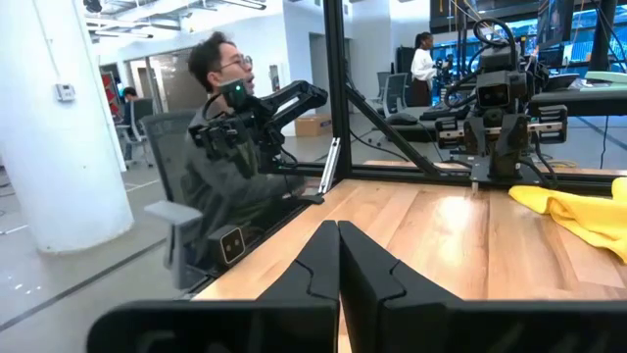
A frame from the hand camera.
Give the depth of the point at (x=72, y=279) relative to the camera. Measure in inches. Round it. 76 in
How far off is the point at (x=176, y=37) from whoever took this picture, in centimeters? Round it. 473 cm
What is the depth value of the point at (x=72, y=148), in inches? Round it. 81 in
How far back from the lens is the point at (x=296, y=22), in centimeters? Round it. 475 cm
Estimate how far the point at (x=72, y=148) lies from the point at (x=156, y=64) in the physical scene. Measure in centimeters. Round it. 317 cm
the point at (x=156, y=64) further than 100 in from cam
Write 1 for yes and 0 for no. 1
